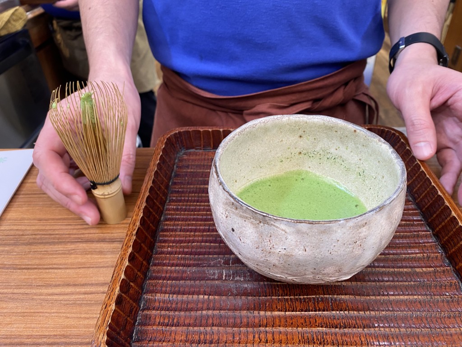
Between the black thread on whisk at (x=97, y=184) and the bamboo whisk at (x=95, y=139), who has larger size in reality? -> The bamboo whisk.
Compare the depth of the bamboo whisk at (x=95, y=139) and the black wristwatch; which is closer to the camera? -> The bamboo whisk.
